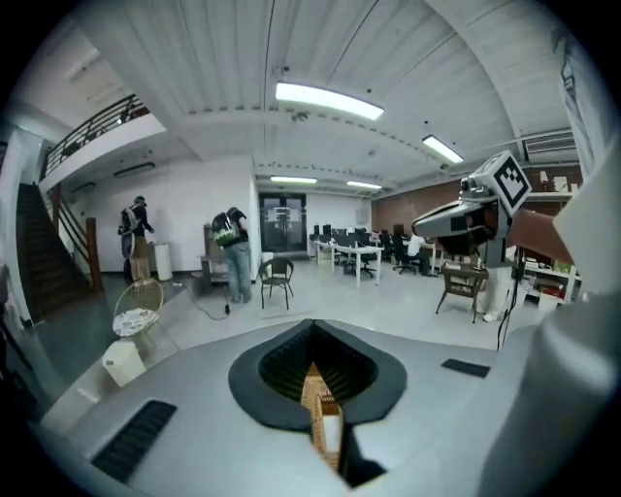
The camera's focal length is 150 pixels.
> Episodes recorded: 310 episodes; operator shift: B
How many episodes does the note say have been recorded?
The note says 310 episodes have been recorded.
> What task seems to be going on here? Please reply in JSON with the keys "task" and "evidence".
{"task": "unclear, possibly handling a tan and white object with the gripper", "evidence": "a long tan and white object is between or just beyond the dark gripper jaws at the bottom of the view"}
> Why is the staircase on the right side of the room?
The staircase is actually on the left side of the picture.
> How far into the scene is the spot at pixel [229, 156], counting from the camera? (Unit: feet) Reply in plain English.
I'd say 8.6 feet.
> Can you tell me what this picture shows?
A wide fisheye view of a bright, open office-like room with people, desks, chairs and a staircase, seen from over a dark gripper, with a piece of equipment bearing a black and white square tag on the right.
